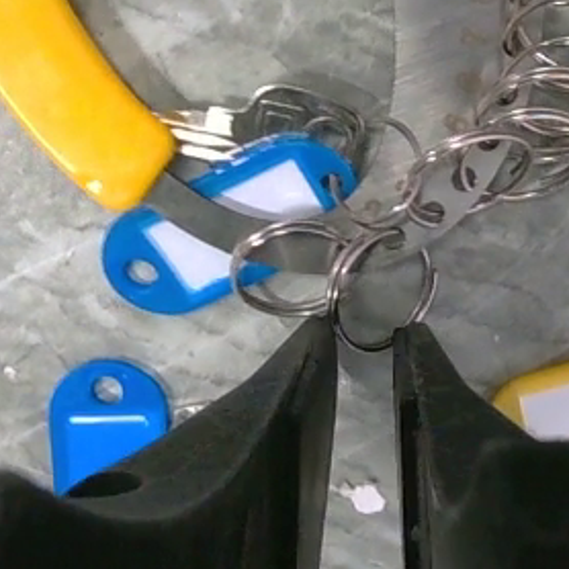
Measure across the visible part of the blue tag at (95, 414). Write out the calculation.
True span ≈ 2.4 cm
Edges: (49, 441), (156, 381)
Apparent span = √((156 − 49)² + (441 − 381)²) = 123 px
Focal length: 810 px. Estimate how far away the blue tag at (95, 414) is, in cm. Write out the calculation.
Depth = focal length × true span ÷ apparent span = 810 × 2.4 ÷ 123 = 15.8 cm
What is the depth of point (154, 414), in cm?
15.6
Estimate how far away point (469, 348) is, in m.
0.157
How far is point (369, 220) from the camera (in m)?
0.145
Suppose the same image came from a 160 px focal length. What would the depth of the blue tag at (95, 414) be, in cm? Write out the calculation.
Depth = focal length × true span ÷ apparent span = 160 × 2.4 ÷ 123 = 3.1 cm
